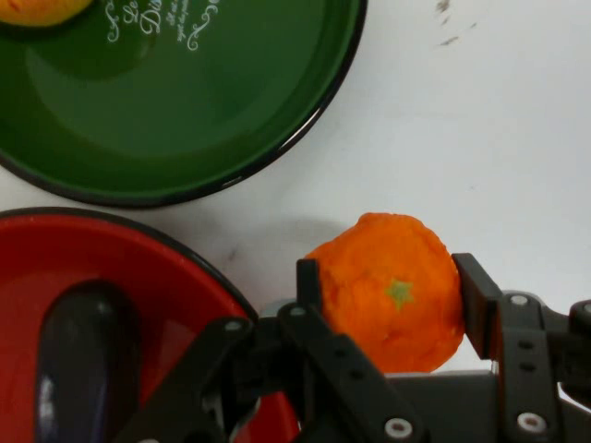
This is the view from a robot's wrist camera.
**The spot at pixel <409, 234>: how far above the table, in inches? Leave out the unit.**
3.7

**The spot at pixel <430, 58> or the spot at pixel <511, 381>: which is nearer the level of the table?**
spot at pixel <430, 58>

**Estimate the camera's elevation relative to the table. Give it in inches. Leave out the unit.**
11.1

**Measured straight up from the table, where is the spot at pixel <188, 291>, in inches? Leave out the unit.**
0.8

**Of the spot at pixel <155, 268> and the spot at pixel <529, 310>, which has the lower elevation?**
spot at pixel <155, 268>

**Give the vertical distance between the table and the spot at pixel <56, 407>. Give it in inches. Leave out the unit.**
1.8

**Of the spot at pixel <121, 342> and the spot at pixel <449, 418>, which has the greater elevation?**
spot at pixel <449, 418>

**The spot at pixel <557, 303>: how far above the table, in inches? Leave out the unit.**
0.0

